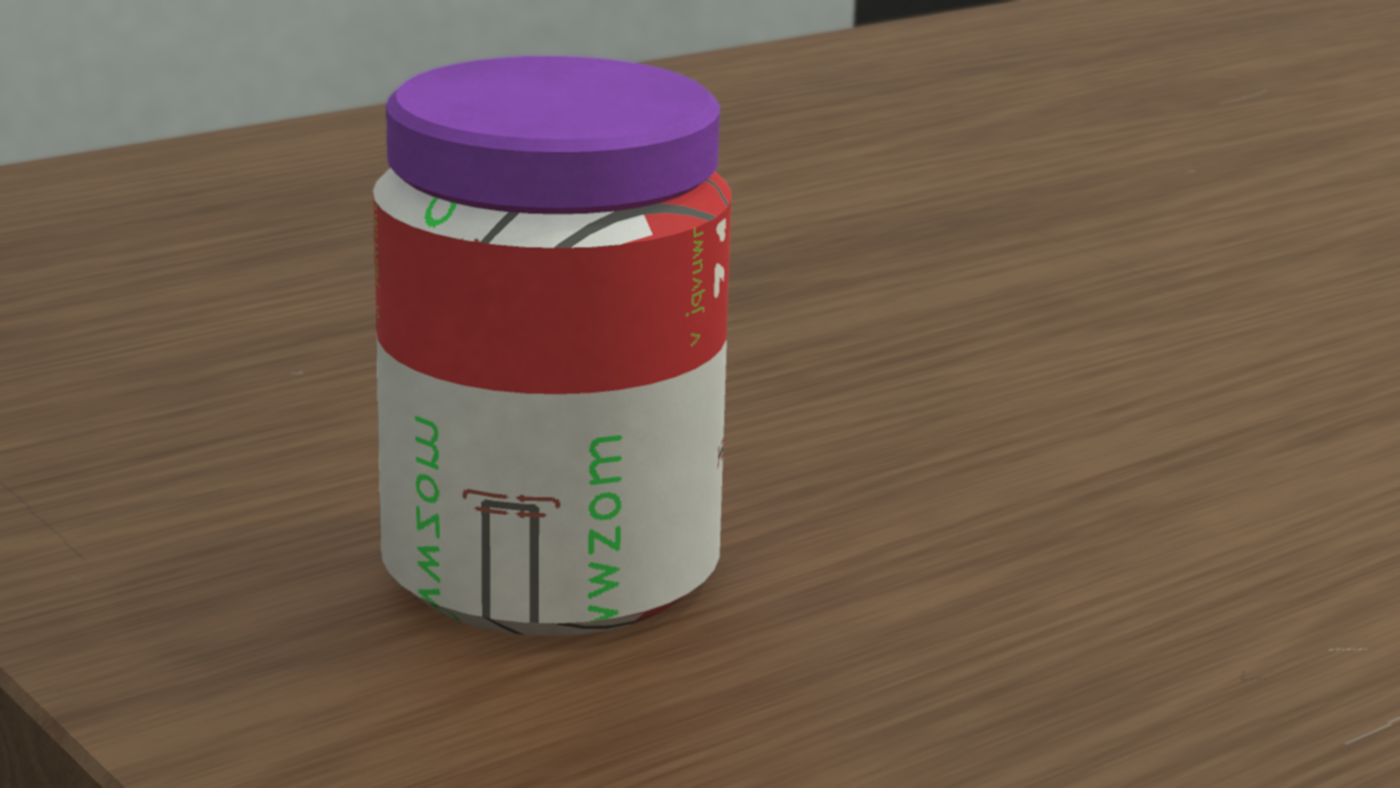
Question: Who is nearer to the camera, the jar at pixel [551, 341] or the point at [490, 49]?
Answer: jar at pixel [551, 341]

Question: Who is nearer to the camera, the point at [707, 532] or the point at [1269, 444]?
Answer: point at [707, 532]

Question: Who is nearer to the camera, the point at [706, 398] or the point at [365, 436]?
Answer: point at [706, 398]

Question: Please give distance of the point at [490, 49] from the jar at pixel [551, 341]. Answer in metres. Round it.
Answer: 3.46

